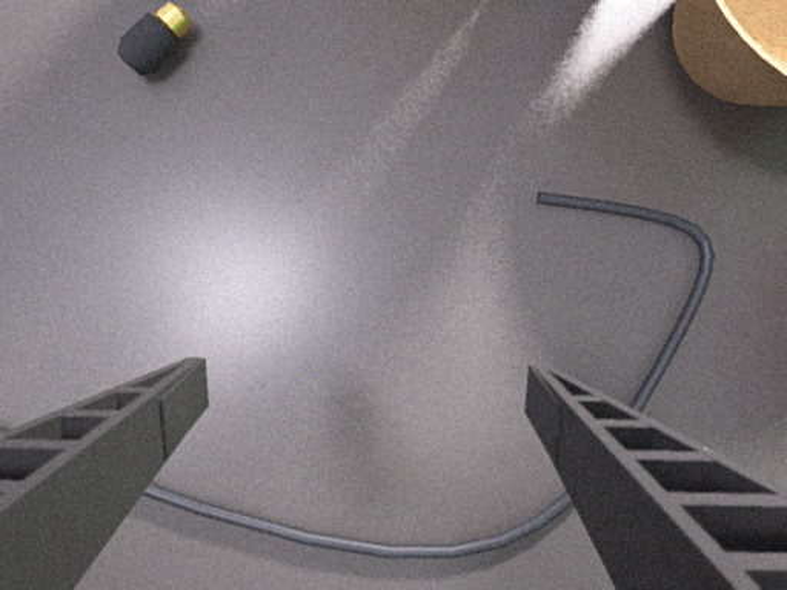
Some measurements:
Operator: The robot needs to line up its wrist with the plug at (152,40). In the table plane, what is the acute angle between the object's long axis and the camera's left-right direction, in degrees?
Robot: 48 degrees.
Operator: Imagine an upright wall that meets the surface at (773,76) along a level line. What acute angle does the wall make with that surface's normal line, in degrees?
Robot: 64 degrees.
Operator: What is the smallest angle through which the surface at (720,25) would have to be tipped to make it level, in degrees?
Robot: 64 degrees.
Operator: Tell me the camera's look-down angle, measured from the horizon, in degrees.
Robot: 85 degrees.
